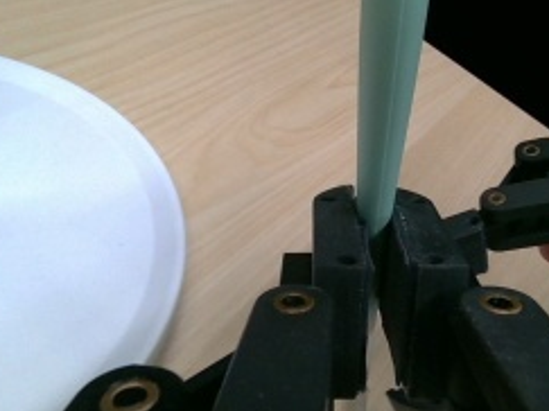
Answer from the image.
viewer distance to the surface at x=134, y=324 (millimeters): 186
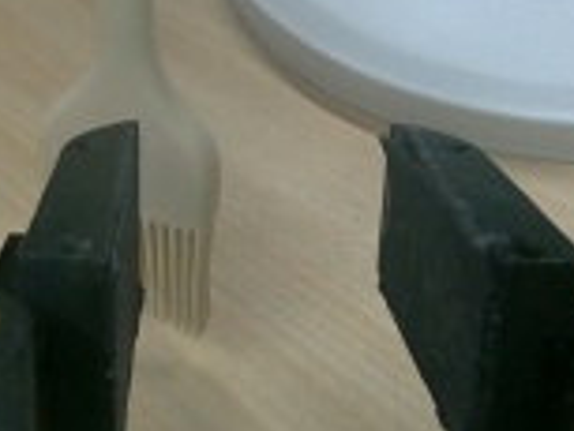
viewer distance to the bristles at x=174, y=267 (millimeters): 158
